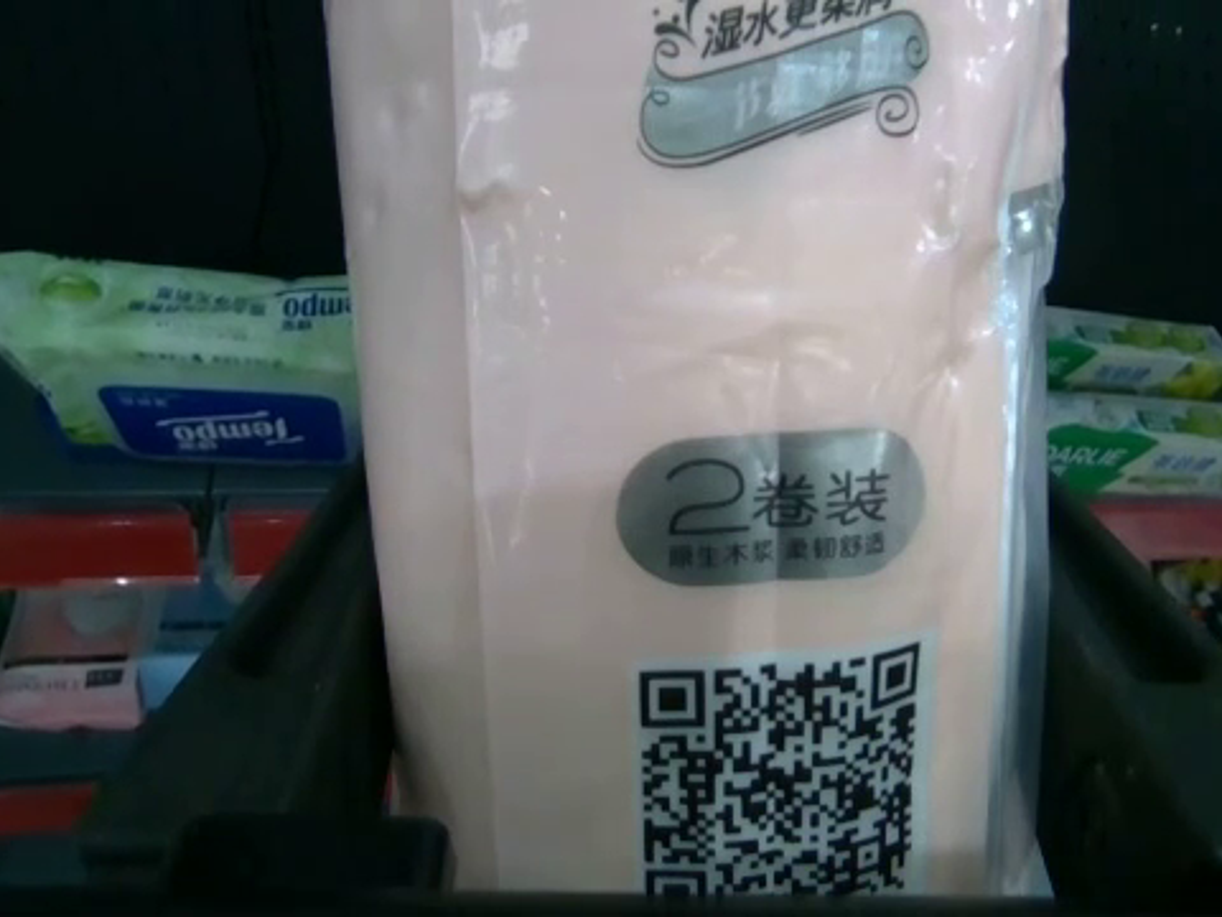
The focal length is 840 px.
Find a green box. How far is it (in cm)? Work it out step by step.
Pixel: (1134, 444)
Edges: (1178, 492), (1182, 400)
Size in pixels = √((1182 - 1178)² + (492 - 400)²) = 92 px
True size ≈ 5.9 cm
Depth = focal length · true size / size in pixels = 840 · 5.9 / 92 = 53.9 cm
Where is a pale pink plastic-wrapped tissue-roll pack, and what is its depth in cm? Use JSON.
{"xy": [703, 199], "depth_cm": 7.0}
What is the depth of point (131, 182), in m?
0.541
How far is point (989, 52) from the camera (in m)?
0.073
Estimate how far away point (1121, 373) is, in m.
0.550
